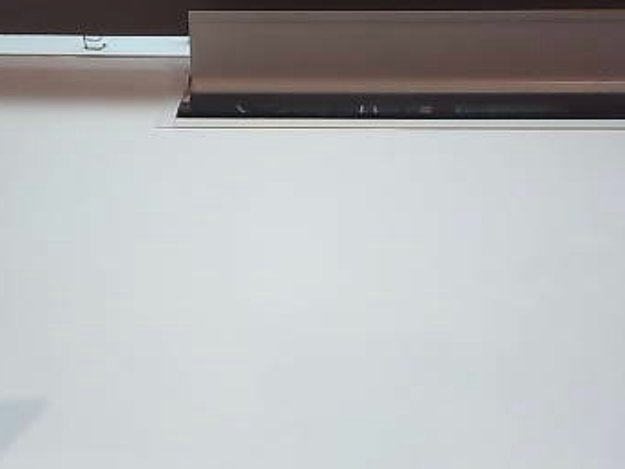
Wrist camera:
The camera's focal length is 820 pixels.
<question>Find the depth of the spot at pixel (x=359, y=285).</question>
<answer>16.3 in</answer>
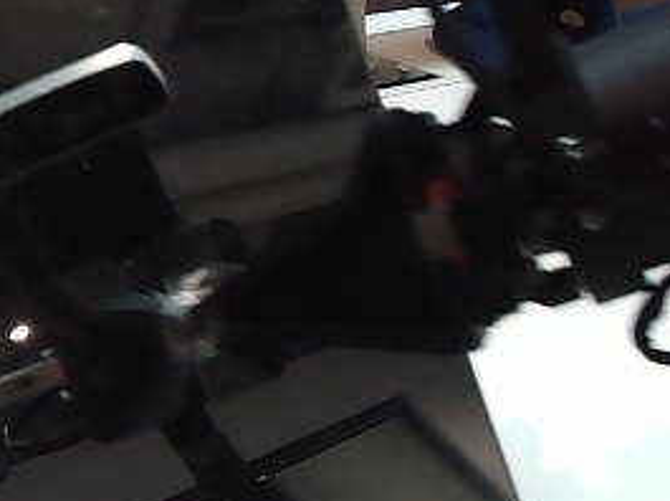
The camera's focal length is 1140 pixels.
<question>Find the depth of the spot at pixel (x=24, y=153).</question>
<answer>10.7 in</answer>
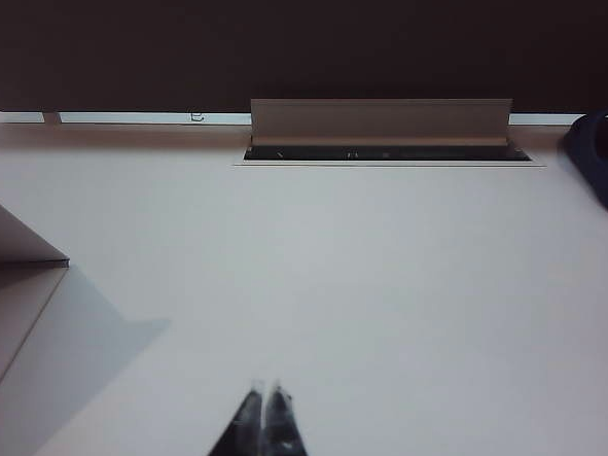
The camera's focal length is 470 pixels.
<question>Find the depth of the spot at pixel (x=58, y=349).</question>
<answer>12.5 in</answer>
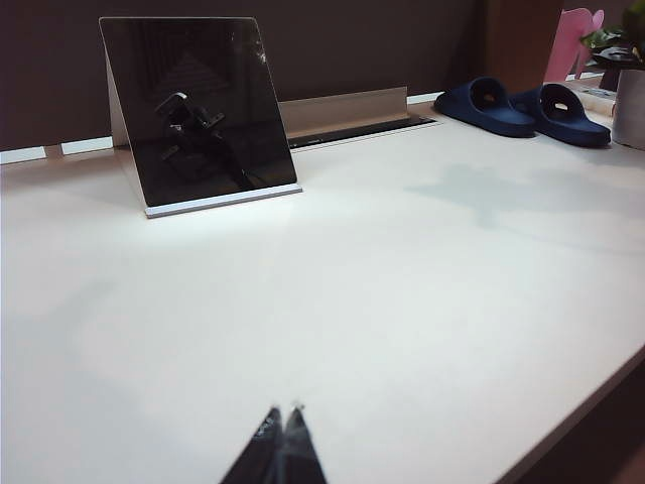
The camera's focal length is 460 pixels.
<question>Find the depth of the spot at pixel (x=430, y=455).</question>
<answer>10.5 in</answer>
